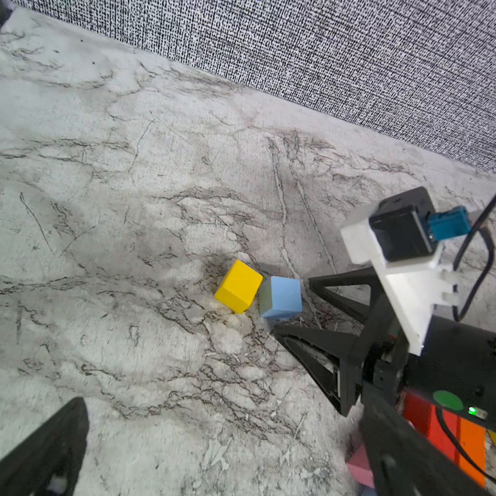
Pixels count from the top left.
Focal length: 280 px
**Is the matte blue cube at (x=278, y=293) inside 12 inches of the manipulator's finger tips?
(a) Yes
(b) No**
a

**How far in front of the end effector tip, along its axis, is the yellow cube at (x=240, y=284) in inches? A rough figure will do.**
5 inches

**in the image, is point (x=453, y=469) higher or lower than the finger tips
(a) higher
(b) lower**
b

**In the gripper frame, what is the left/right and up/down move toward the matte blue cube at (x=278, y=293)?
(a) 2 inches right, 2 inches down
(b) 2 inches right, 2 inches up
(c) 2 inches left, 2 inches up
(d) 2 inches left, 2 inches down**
a

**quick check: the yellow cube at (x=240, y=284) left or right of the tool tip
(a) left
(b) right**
b

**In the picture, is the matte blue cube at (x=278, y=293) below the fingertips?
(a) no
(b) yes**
a

